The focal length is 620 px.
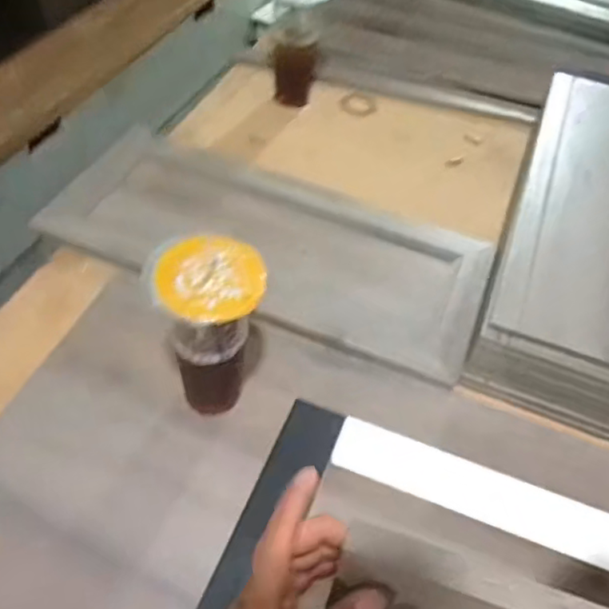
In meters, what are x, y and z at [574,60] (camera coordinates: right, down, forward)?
(0.450, -0.407, 1.031)

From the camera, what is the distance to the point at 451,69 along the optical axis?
103.7 centimetres

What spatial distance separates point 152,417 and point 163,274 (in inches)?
7.41

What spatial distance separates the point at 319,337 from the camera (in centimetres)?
67.5

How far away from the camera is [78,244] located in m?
0.752

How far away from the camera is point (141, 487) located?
22.19 inches

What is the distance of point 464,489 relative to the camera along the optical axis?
0.564m

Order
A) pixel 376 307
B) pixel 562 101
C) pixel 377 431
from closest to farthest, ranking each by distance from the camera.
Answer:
pixel 377 431 < pixel 376 307 < pixel 562 101

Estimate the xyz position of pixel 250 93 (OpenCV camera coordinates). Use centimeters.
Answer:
(-8.6, -33.6, 98.7)

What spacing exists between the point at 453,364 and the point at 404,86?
1.815 feet

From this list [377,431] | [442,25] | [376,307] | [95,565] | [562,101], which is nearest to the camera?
[95,565]

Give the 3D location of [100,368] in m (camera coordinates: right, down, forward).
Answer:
(-0.208, 0.066, 0.630)

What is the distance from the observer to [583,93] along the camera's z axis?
0.889 m

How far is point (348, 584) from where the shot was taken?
0.346m

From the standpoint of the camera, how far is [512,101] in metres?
0.988

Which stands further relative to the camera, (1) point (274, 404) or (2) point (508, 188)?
(2) point (508, 188)

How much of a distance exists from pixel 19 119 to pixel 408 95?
1138mm

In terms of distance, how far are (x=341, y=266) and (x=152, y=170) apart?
0.912ft

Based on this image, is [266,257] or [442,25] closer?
[266,257]

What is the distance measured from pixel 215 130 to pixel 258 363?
0.443 meters

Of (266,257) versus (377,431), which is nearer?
(377,431)

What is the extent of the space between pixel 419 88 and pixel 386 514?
0.719 metres

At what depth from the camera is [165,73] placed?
5.915ft
